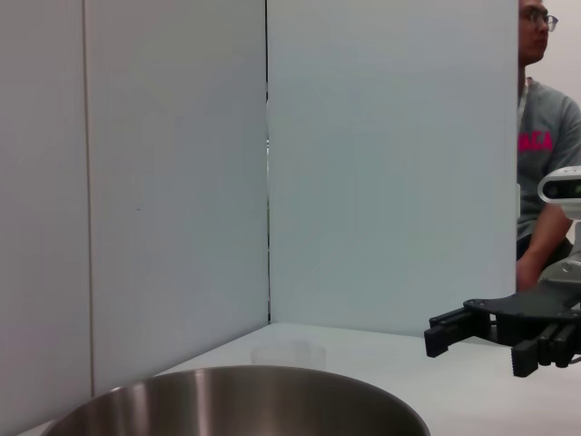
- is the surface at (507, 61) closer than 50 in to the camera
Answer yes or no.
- yes
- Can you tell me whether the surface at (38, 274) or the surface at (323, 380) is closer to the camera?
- the surface at (323, 380)
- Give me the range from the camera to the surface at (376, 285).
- ~34.8 in
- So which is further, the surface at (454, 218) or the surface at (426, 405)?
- the surface at (454, 218)
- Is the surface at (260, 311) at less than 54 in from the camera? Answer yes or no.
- yes
